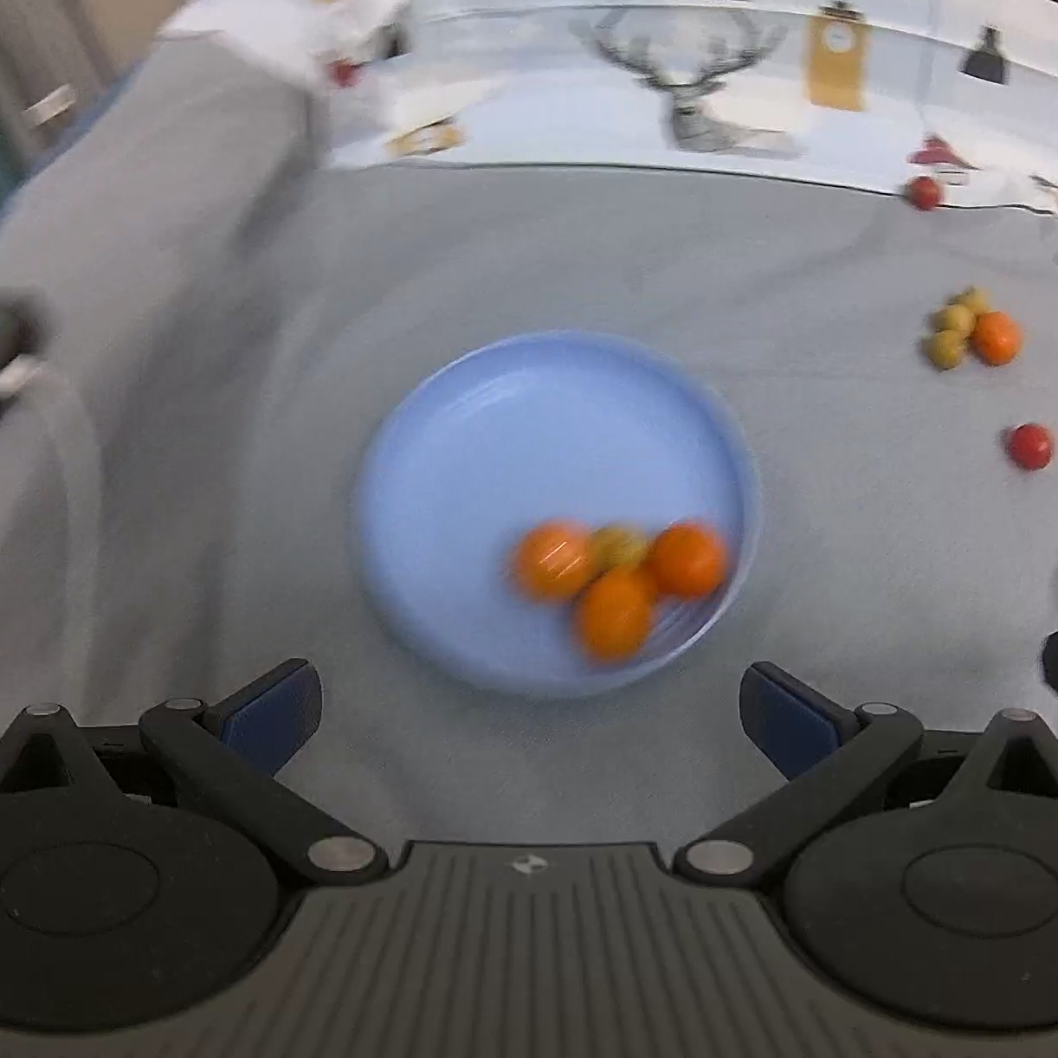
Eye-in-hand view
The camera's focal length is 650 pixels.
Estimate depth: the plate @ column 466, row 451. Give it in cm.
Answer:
The camera is separated from the plate @ column 466, row 451 by 34.4 cm.
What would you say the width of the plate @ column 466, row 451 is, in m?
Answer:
The estimated width of the plate @ column 466, row 451 is 0.198 m.
